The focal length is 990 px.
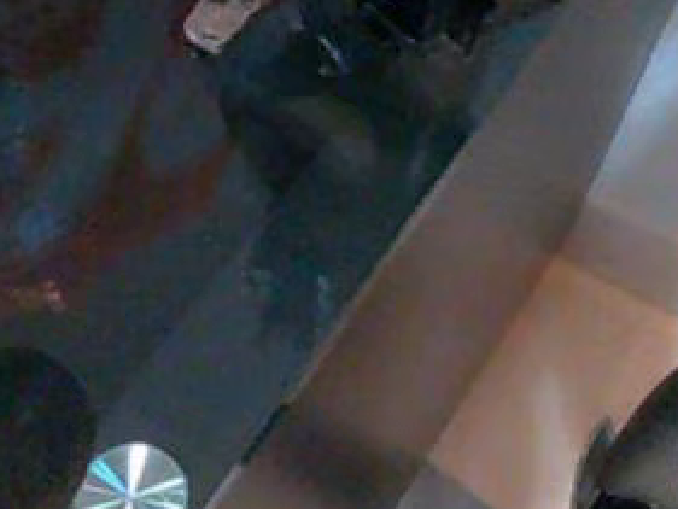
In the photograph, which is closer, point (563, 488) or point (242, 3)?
point (242, 3)

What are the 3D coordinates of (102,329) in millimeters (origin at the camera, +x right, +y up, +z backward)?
(-61, -20, -251)

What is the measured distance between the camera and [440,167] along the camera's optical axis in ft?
0.903

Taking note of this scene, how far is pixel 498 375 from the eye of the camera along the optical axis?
843mm

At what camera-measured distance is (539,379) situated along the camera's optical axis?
84.3 cm

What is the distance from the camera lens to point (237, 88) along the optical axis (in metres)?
0.289

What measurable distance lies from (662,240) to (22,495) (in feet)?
2.791

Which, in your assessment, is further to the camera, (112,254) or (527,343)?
(527,343)

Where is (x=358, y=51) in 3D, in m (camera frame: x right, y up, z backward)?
(0.006, 0.056, -0.278)

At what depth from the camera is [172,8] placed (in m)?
0.305

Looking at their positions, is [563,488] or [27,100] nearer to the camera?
[27,100]

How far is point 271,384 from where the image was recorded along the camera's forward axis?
0.244 metres

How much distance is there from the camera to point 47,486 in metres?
0.088

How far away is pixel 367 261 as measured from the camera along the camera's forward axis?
262 mm

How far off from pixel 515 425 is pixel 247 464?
617mm

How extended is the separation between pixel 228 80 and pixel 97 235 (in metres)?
0.061

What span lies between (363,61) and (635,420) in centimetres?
25.3

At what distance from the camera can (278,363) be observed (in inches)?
9.73

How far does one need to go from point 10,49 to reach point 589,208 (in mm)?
669

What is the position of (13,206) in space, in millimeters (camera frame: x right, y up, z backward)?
(-90, 13, -270)

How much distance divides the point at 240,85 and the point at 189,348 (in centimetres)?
8.4
